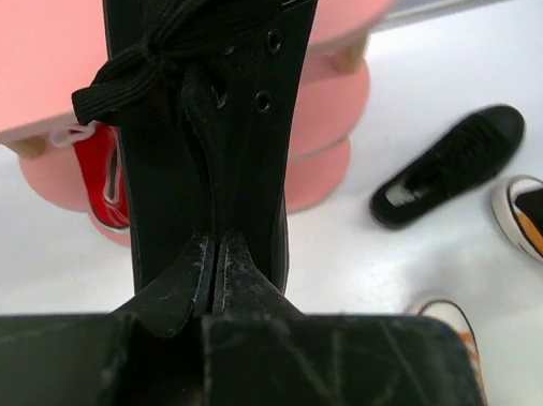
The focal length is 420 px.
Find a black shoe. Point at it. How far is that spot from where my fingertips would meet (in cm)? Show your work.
Where the fingertips would meet: pixel (220, 234), depth: about 14.9 cm
Black shoe: pixel (483, 143), depth: about 55.5 cm
Forward = object depth - fingertip depth = 55.5 - 14.9 = 40.6 cm
Right of the fingertips: about 33.4 cm
Down from the fingertips: about -7.8 cm
Distance = sqrt(forward^2 + right^2 + down^2) = sqrt(40.6^2 + 33.4^2 + (-7.8)^2) = 53.1 cm
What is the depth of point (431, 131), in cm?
62.7
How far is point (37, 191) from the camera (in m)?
0.444
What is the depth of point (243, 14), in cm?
13.2
